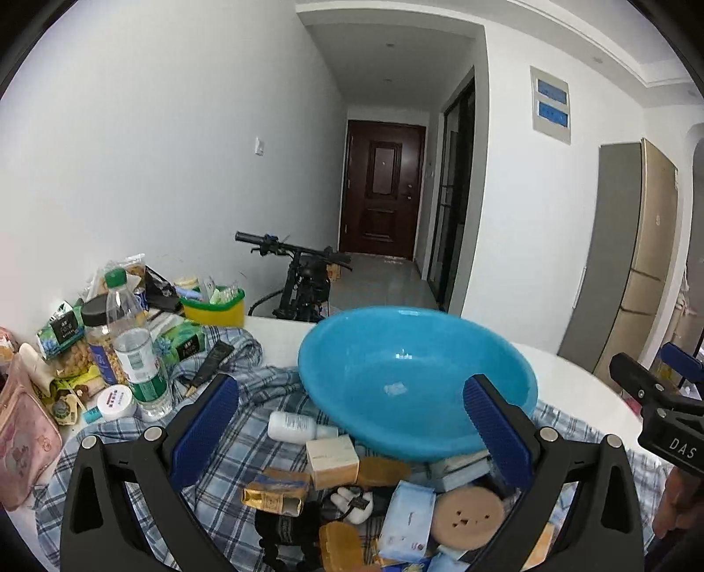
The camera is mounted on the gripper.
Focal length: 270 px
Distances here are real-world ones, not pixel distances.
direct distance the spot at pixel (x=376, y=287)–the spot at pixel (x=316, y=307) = 57.2 in
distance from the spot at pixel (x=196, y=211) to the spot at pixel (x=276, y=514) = 38.7 in
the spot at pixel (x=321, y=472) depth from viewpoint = 9.4 in
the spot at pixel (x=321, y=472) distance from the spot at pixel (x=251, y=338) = 12.4 in
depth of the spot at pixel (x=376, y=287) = 119.3 in
